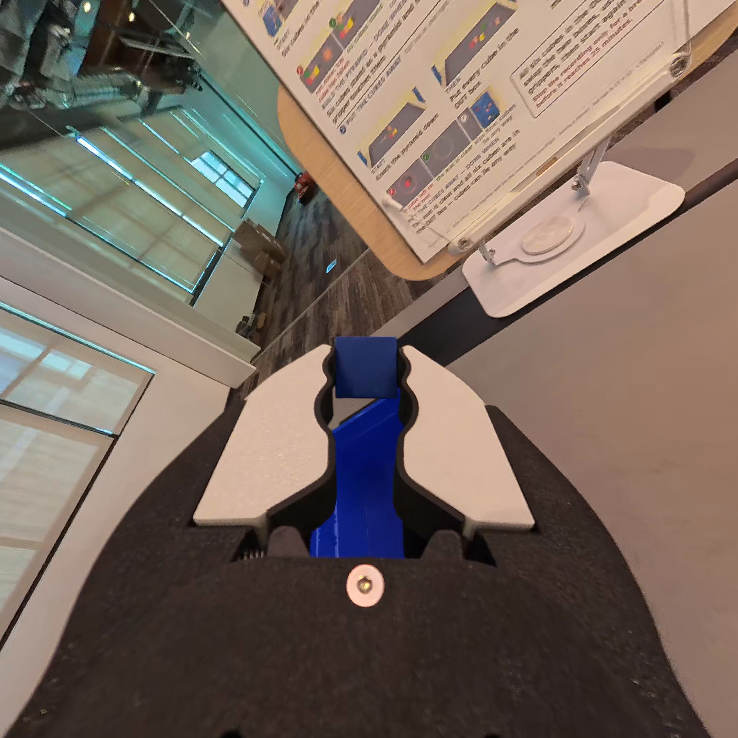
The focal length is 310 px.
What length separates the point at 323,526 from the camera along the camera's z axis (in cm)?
34.9

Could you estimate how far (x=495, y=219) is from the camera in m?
0.294

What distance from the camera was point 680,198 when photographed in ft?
1.060

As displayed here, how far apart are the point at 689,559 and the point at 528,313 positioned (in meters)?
0.266

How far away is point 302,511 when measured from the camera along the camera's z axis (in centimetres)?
6.8

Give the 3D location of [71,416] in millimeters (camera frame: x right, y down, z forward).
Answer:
(-2182, 348, 2269)

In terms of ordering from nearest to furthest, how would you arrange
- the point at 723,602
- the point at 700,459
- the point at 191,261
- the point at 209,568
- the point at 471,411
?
1. the point at 209,568
2. the point at 471,411
3. the point at 723,602
4. the point at 700,459
5. the point at 191,261

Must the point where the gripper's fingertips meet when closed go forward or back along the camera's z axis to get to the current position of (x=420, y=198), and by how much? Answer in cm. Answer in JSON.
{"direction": "forward", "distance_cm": 16.6}

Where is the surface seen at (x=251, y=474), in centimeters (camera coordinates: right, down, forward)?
(-2.7, 2.4, 7.2)

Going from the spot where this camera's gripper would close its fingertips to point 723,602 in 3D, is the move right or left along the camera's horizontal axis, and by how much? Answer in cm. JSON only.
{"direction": "right", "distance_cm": 21.8}

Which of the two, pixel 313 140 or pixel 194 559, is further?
pixel 313 140

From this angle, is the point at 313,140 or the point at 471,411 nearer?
the point at 471,411

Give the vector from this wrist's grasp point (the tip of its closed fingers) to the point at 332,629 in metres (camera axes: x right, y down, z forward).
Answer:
(-0.004, 0.045, -0.100)

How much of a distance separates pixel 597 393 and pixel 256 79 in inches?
269.50

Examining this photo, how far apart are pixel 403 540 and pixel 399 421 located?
0.432 feet

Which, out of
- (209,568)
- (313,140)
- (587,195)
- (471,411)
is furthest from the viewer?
(587,195)

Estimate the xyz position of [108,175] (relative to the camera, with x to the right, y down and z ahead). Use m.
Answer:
(-3.299, -2.443, 3.917)

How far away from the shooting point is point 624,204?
0.366m

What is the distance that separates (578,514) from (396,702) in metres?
0.050

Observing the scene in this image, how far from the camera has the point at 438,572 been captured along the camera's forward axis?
0.168 feet

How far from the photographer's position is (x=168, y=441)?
261.4 cm

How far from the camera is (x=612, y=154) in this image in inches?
16.49

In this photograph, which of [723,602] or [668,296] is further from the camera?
[668,296]

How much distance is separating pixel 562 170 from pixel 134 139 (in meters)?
6.522

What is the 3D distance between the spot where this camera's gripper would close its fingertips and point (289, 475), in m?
0.082

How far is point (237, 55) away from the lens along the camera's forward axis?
186.17 inches

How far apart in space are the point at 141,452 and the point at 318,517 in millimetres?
3008
